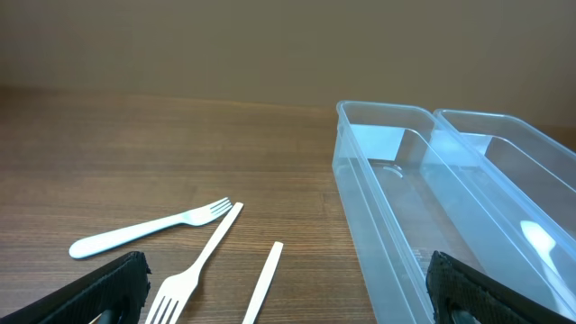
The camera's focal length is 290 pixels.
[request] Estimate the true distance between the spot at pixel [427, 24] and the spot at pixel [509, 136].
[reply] 0.257 m
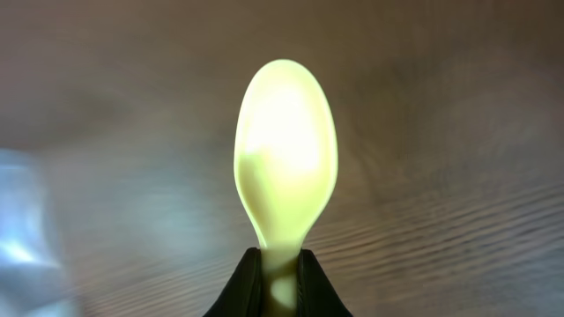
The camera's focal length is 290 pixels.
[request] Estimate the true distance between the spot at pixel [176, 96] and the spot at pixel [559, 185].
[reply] 0.192 m
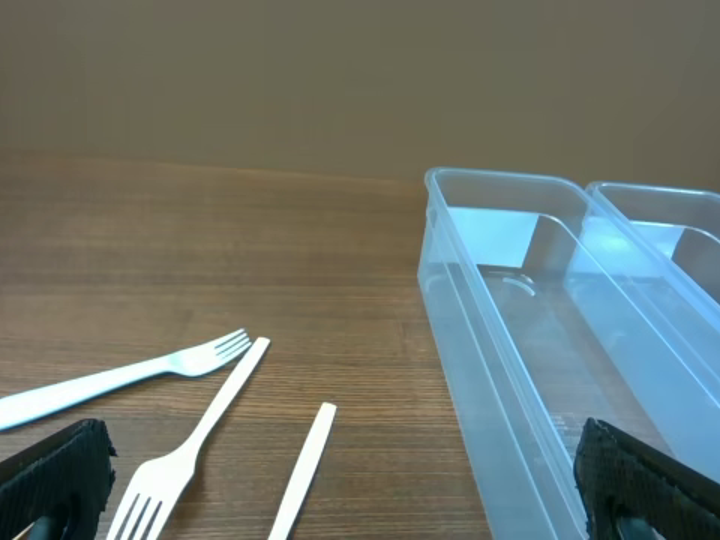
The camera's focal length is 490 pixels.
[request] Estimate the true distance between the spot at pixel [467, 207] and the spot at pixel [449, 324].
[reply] 0.126 m
